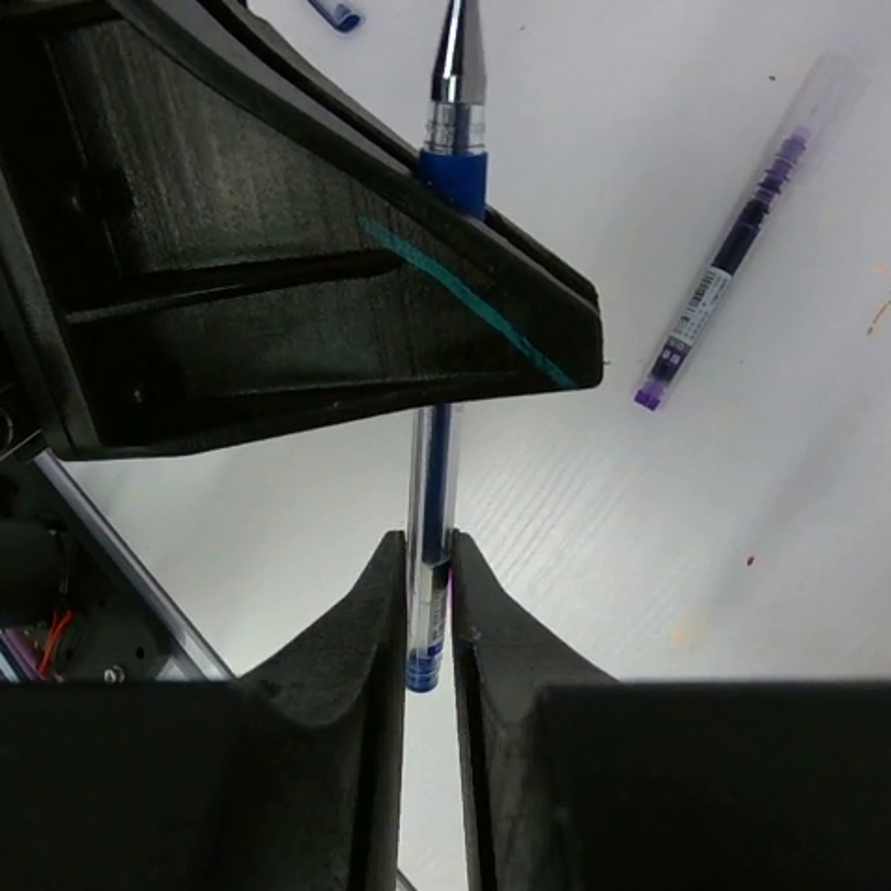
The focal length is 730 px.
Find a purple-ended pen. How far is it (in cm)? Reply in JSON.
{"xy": [828, 88], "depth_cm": 26.6}
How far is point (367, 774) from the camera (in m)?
0.072
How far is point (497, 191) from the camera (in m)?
0.323
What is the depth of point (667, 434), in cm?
28.6
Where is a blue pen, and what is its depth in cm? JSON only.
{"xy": [454, 150], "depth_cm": 10.8}
